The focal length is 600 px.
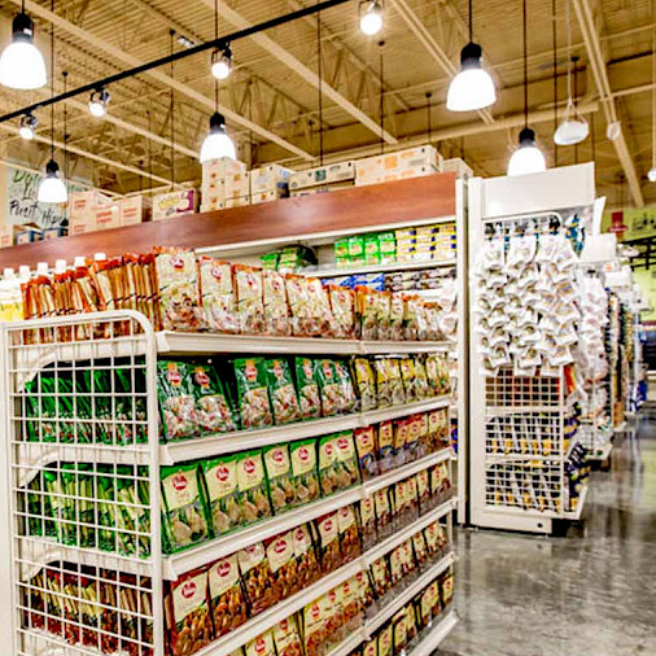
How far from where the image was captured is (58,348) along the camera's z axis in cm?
160

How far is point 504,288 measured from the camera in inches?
173

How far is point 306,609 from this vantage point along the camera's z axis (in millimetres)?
1956

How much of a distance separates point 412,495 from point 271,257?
149 inches

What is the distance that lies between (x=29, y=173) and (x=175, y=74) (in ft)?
15.8

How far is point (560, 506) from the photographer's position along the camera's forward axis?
4455 millimetres

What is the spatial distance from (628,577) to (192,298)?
345 centimetres

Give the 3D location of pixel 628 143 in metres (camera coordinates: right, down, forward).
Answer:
(7.39, -4.54, 14.74)

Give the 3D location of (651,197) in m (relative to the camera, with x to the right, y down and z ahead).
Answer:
(10.30, -4.14, 18.99)

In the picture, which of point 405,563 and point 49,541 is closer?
point 49,541

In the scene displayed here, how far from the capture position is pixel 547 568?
3824mm

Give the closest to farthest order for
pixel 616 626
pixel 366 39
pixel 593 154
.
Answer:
pixel 616 626
pixel 366 39
pixel 593 154

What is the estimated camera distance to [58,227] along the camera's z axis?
8.11 meters

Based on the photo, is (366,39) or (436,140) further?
(436,140)

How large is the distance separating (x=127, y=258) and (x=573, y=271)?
11.4 feet

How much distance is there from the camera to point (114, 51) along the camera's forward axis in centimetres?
787

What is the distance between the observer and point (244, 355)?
1953 millimetres

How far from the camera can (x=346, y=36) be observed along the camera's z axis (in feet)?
31.4

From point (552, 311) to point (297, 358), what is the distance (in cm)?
276

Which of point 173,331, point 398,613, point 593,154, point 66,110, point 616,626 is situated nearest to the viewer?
point 173,331

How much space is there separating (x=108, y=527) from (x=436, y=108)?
40.2 feet

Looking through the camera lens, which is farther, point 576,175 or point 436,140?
point 436,140

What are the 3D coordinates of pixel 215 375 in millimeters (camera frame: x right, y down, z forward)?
(-314, 133, 1699)
